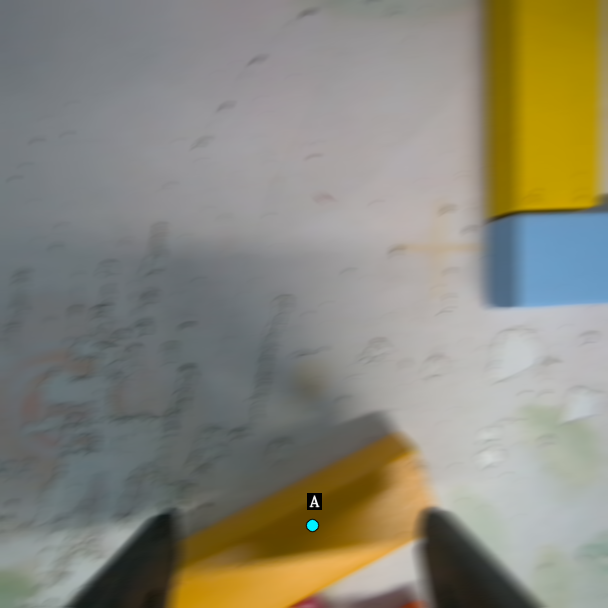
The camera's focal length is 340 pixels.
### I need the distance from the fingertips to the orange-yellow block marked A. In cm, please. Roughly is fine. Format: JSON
{"estimate_cm": 2}

